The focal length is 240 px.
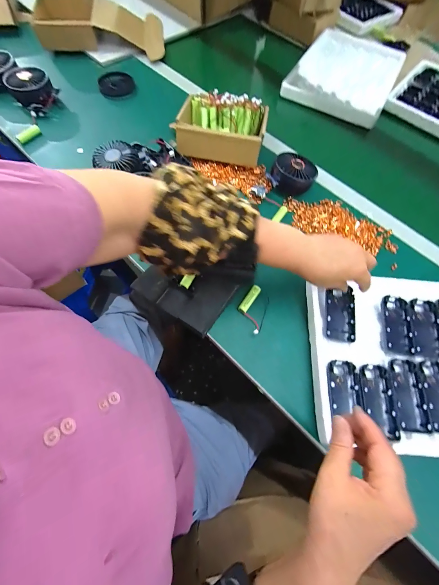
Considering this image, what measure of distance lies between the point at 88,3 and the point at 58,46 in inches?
5.84

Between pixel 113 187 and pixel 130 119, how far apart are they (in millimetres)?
562

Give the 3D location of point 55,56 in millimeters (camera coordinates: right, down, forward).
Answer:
(-420, -605, 625)

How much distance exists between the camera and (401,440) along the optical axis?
322 millimetres

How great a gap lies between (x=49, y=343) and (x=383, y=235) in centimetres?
54.6

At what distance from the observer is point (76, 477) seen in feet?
0.566

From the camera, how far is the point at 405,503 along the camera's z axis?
18.7 centimetres

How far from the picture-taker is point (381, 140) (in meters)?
0.613

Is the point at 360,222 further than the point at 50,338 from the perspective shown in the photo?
Yes

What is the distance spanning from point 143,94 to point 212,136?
32.3 centimetres

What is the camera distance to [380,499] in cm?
19.0

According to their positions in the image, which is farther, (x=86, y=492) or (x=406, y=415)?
(x=406, y=415)

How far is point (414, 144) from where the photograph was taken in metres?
0.625

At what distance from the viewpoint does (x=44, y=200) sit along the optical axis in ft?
0.564

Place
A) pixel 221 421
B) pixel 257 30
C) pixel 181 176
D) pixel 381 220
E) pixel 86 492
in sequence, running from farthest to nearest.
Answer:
pixel 257 30
pixel 221 421
pixel 381 220
pixel 181 176
pixel 86 492

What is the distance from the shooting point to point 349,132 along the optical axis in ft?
2.082

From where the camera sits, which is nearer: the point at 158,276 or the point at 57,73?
the point at 158,276

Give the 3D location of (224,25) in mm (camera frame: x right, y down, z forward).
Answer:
(15, -844, 770)

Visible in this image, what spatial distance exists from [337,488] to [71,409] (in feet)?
0.766

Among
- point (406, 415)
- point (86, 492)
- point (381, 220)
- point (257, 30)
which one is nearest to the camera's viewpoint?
point (86, 492)

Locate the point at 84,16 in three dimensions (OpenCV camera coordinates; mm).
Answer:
(-349, -715, 630)

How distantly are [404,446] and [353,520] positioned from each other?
0.183 metres

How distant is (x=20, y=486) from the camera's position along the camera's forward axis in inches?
5.73
